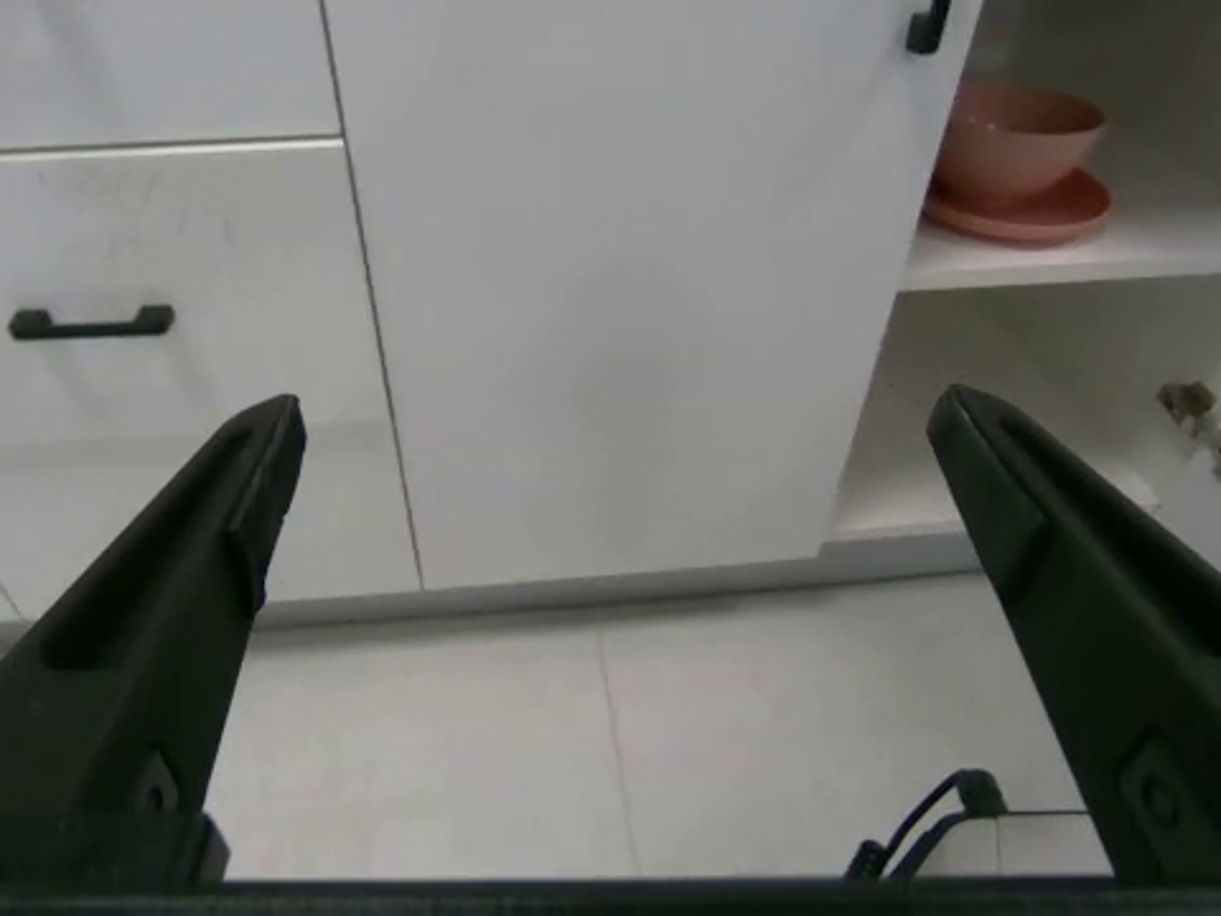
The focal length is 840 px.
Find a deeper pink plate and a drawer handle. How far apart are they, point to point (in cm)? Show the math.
Deeper pink plate: at (1062, 215), depth ≈ 68.7 cm
Drawer handle: at (34, 326), depth ≈ 55.4 cm
Gap in the image plane ≈ 76.9 cm
Depth gap = 68.7 − 55.4 = 13.3 cm
Distance = √(gap in the image plane² + depth gap²) = √(76.9² + 13.3²) = 78.0 cm
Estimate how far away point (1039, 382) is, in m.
0.974
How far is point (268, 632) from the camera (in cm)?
86.1
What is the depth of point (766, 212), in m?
0.575
